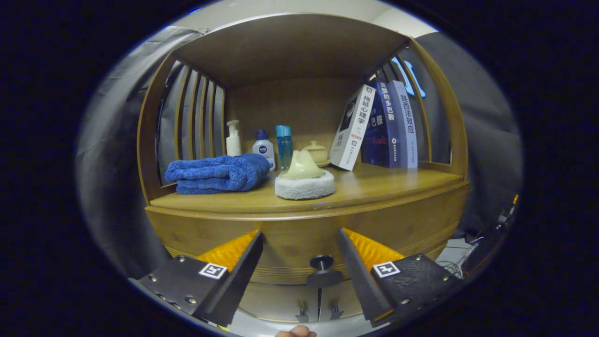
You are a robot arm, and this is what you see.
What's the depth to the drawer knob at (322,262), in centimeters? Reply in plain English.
The estimated depth of the drawer knob at (322,262) from the camera is 14.1 cm.

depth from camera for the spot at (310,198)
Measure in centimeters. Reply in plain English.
The depth of the spot at (310,198) is 17.0 cm.

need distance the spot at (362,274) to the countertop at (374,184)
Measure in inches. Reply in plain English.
Measured in 3D, the distance from the spot at (362,274) to the countertop at (374,184) is 6.2 in.

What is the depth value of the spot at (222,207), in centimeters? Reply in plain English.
From where the picture was taken, the spot at (222,207) is about 15.5 cm away.

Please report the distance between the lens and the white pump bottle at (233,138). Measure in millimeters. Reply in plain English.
From where the picture was taken, the white pump bottle at (233,138) is about 412 mm away.

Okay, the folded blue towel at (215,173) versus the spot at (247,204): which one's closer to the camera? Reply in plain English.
Checking the folded blue towel at (215,173) against the spot at (247,204), the one with less depth is the spot at (247,204).

